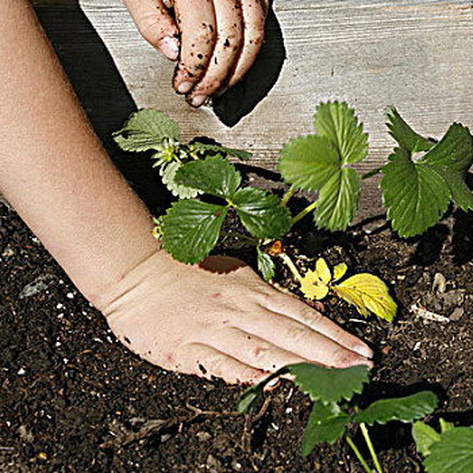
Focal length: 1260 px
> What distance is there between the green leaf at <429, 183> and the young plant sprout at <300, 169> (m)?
approx. 0.079 m
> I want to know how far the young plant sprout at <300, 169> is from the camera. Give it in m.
approx. 0.639 m
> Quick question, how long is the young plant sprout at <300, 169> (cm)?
approx. 18.6 cm
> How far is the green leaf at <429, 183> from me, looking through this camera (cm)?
approx. 67.0 cm
